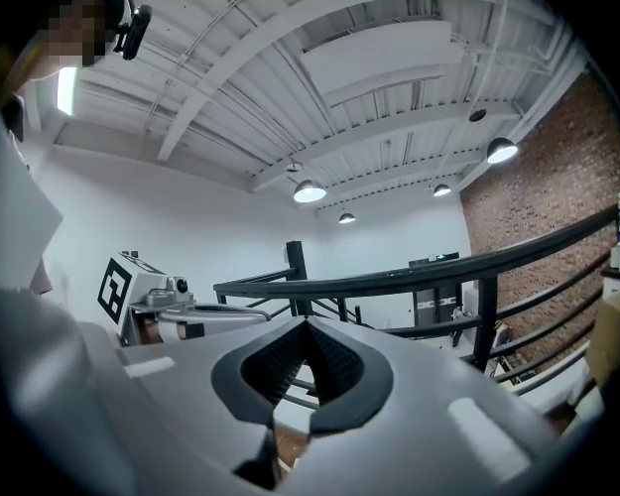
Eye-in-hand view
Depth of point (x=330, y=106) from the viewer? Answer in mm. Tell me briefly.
From the lens, point (x=330, y=106) is about 1327 mm away.
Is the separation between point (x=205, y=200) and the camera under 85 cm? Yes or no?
no
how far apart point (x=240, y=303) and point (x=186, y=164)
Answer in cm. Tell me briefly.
As the crow flies, point (x=240, y=303) to point (x=186, y=164) is 254.9 cm.
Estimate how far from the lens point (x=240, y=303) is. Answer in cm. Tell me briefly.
The depth of point (x=240, y=303) is 252.0 cm.
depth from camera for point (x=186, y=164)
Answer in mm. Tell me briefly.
In this image, the depth of point (x=186, y=164) is roughly 1762 mm.
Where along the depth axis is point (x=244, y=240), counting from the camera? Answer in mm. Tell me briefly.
Along the camera's viewing axis, point (x=244, y=240) is 2770 mm out.
